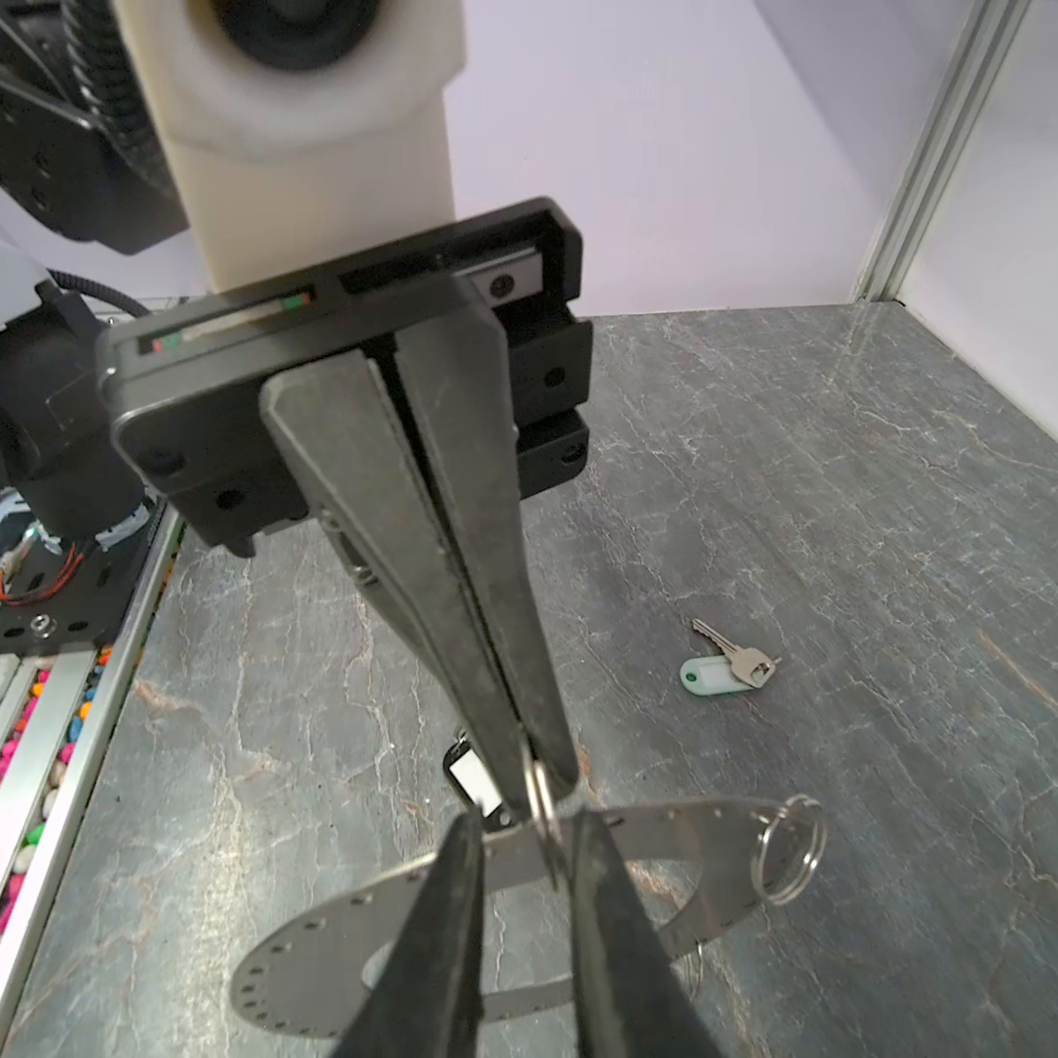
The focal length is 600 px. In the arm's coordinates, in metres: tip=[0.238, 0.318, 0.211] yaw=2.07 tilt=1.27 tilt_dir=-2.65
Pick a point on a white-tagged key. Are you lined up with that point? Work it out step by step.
White-tagged key: at (753, 666)
Where the gripper would land if lowered vertically: (507, 1036)
Error right in the picture ≈ 0.143 m
Error up in the picture ≈ 0.154 m
Picture right, in the arm's axes = (cos(yaw), sin(yaw)) = (cos(2.07), sin(2.07)) = (-0.479, 0.878)
Picture up, in the arm's axes = (-sin(yaw), cos(yaw)) = (-0.878, -0.479)
Move = error right × picture right + error up × picture up = 0.143 × (-0.479, 0.878) + 0.154 × (-0.878, -0.479) = (-0.204, 0.052) m
Target = tip + move = (0.238, 0.318) + (-0.204, 0.052) = (0.034, 0.370) m
Length of the move = √((-0.204)² + 0.052²) = 0.211 m
Lined up (within 0.02 m)? 0.211 ≥ 0.02, so no
